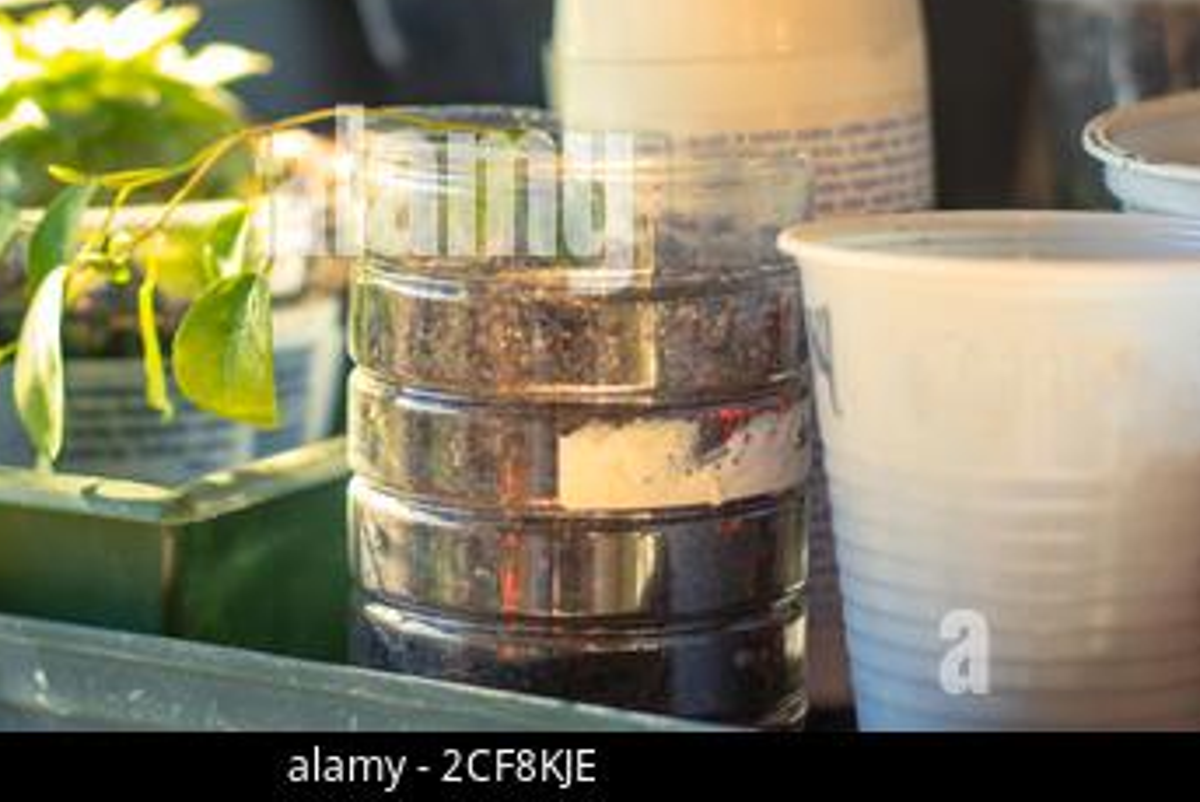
### Quick check: the clear plastic container seen at (575, 418) wider than 0.05 m?
a) No b) Yes
b) Yes

### Next: overall length of the green leaf seen at (43, 369).
a) 0.066 m b) 0.019 m c) 0.035 m d) 0.123 m
c) 0.035 m

